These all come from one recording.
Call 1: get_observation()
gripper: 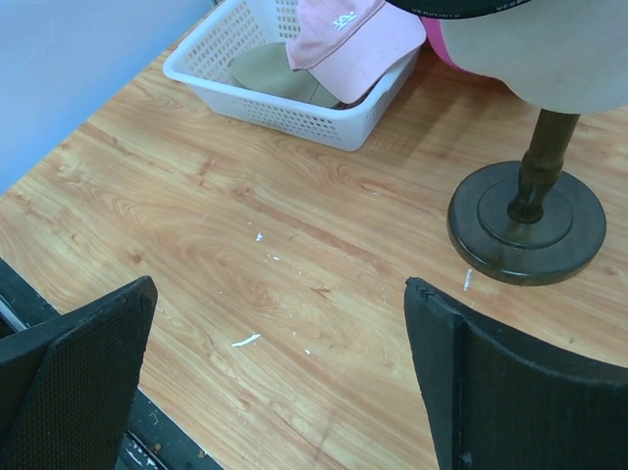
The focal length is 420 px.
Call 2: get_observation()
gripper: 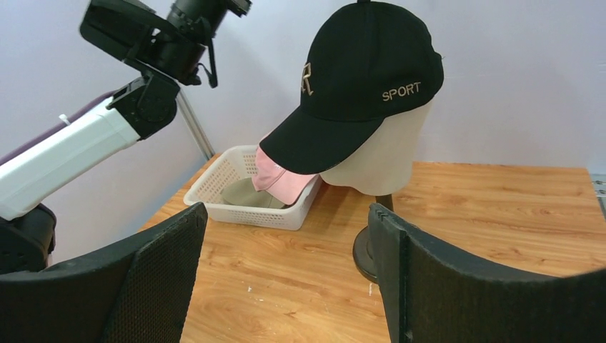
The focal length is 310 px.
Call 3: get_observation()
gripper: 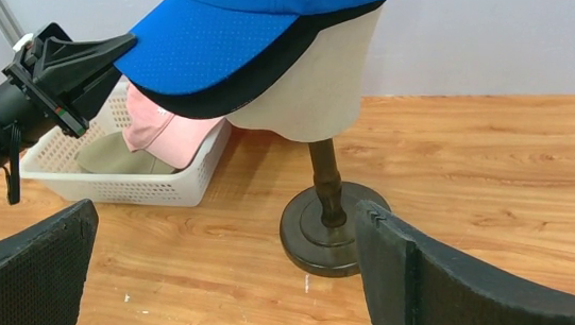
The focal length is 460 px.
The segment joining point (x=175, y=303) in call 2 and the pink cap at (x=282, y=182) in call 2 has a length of 639 mm.
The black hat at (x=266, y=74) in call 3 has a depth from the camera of 352 mm.
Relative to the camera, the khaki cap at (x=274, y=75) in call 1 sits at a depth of 620 mm.
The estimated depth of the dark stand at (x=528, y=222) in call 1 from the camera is 448 mm.
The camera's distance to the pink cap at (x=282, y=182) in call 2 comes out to 748 mm.
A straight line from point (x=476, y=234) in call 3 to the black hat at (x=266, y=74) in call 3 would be 397 mm long.
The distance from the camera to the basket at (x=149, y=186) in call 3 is 680 mm.
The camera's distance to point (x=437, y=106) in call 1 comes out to 604 mm.
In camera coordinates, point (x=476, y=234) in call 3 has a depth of 609 mm.
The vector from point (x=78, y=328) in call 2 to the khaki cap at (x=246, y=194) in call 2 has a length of 766 mm.
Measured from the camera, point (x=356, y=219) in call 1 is 529 mm away.
